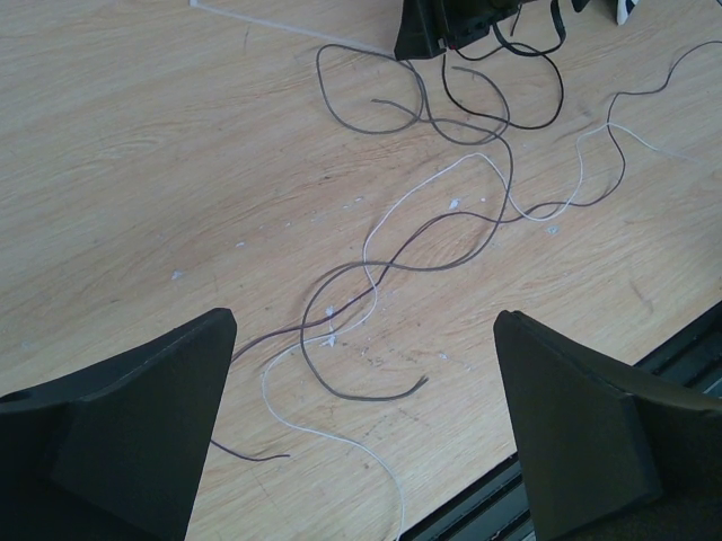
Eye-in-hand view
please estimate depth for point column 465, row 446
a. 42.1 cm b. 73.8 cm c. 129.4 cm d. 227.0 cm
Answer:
a
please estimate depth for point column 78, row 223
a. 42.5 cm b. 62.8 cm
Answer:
a
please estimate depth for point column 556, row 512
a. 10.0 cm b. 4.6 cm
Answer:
a
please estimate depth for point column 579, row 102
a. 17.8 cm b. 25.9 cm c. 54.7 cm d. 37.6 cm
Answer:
c
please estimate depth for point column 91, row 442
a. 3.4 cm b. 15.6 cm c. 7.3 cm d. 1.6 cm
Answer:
c
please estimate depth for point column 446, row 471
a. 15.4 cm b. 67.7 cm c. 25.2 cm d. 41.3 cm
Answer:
d
